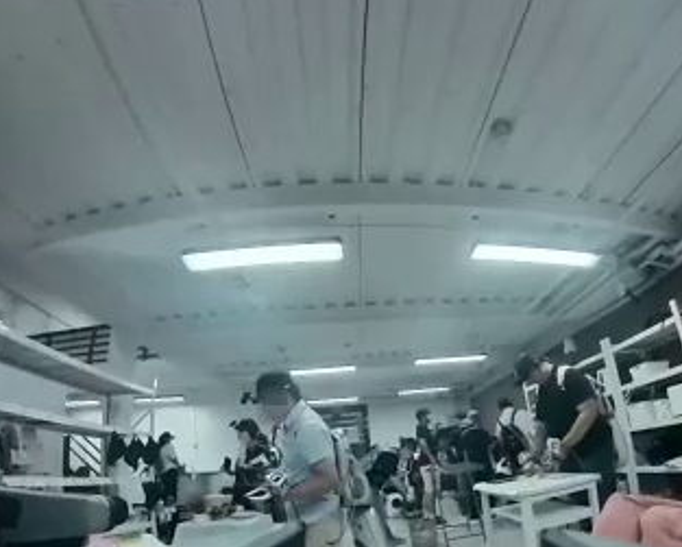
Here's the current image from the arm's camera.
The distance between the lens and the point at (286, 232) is 2.79m.
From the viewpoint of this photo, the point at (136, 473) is 2.44m away.
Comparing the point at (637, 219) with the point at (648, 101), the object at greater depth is the point at (637, 219).
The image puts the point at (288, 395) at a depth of 1.60m.
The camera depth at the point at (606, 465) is 1.45m.
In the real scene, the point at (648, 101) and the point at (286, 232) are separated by 2.71m, point to point.
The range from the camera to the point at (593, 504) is 1.24m.
